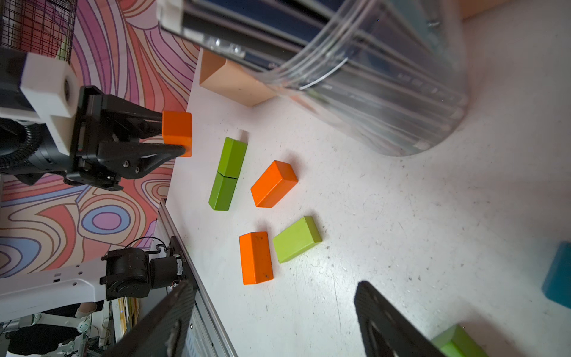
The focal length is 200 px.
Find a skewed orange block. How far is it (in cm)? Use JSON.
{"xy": [276, 181], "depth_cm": 24.5}
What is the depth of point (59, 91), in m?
0.146
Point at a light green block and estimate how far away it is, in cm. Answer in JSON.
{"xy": [300, 237], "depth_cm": 22.6}
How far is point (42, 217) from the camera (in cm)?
54.2
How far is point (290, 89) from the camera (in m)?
0.089
